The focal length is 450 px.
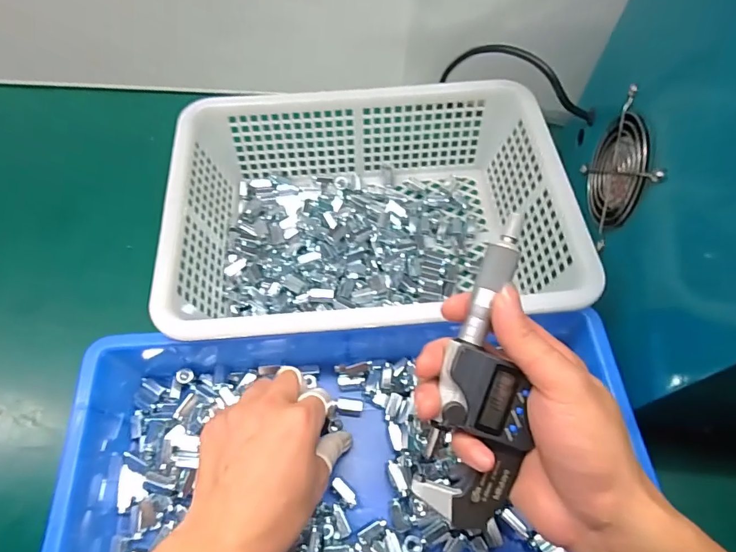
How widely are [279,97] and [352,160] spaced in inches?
3.63

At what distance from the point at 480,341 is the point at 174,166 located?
281mm

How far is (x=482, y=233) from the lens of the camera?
1.440ft

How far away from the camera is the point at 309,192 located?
44.7 centimetres

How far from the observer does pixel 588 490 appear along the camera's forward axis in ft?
0.641

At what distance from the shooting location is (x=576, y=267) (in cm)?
33.4

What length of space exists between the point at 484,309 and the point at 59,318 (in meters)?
0.384

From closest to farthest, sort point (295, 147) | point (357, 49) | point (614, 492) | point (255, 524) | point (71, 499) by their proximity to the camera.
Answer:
1. point (614, 492)
2. point (255, 524)
3. point (71, 499)
4. point (295, 147)
5. point (357, 49)

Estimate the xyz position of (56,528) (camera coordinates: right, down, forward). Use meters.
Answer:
(-0.183, 0.148, 0.256)

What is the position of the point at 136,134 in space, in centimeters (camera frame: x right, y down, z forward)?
(-28.9, -17.7, 56.1)

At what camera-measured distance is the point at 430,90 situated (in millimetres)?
416

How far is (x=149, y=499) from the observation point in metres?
0.309

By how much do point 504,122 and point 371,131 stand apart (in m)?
0.124

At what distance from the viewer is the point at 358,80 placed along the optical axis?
2.428 feet

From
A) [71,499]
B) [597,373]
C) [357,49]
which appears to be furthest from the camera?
[357,49]

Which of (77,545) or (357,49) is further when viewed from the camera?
(357,49)

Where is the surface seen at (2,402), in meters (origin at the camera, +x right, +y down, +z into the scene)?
(-0.296, 0.102, 0.355)

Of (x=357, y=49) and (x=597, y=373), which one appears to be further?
(x=357, y=49)

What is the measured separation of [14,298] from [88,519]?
225 mm

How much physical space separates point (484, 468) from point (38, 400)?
355 mm

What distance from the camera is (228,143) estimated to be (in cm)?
42.8

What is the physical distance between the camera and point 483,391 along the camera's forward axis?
0.229 m
